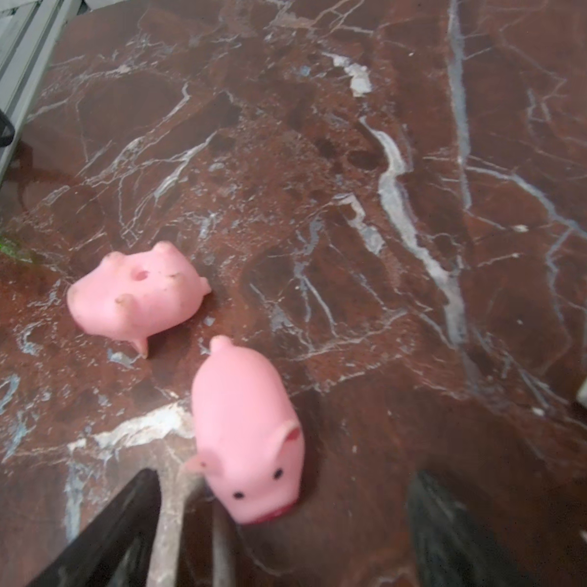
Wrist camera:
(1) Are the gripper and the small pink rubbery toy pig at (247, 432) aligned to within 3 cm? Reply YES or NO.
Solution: YES
